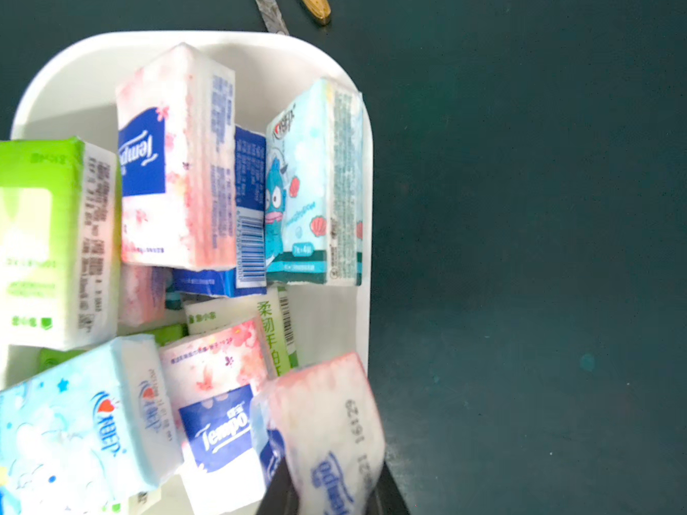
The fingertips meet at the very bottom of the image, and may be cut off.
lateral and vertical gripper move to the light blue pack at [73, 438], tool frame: 10.0 centimeters left, 2.0 centimeters down.
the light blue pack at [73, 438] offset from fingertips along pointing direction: 3.0 centimeters.
